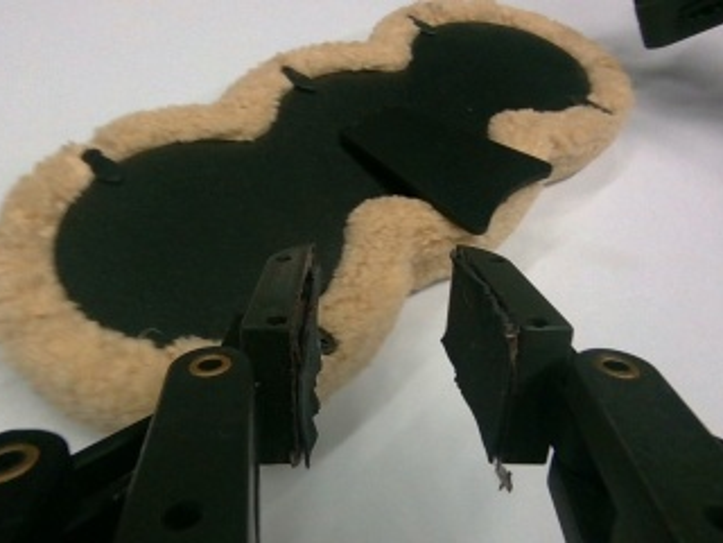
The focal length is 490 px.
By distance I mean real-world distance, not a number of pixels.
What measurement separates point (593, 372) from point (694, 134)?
10.61 inches

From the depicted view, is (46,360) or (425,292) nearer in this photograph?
(46,360)

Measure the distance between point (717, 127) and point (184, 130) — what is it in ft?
0.939

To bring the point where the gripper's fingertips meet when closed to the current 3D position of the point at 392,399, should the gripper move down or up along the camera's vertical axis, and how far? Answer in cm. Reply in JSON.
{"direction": "down", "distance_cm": 3.2}

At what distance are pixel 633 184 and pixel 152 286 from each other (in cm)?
22.0

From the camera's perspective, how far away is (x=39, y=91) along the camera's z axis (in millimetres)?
236

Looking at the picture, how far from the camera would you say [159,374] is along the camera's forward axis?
0.121m

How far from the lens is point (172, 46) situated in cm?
27.6

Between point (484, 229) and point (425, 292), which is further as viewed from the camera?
point (425, 292)

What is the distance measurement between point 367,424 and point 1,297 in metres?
0.109

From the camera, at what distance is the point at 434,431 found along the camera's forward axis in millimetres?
149

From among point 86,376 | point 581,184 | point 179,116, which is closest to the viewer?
point 86,376

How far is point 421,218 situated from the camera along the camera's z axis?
162 millimetres

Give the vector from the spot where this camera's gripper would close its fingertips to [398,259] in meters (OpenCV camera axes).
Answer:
(0.007, -0.011, 0.038)

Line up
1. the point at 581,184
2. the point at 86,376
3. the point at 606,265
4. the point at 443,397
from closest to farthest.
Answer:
the point at 86,376, the point at 443,397, the point at 606,265, the point at 581,184

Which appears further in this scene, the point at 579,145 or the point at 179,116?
the point at 579,145

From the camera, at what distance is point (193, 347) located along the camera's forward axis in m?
0.127

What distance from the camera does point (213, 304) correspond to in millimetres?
137

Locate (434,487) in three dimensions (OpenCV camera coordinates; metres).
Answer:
(0.021, 0.061, 0.138)

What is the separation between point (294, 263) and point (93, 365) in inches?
2.56

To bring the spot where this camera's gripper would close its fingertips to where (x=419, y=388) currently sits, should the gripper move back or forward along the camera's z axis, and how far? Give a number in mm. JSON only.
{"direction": "forward", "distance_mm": 44}

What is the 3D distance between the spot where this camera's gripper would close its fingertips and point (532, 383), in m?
0.044

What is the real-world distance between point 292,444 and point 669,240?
204 millimetres

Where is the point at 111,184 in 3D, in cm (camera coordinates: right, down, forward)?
(-8.4, -2.9, 16.2)

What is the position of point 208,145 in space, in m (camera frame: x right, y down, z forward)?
(-0.056, -0.046, 0.179)

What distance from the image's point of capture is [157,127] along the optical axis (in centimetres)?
17.7

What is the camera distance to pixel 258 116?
189 millimetres
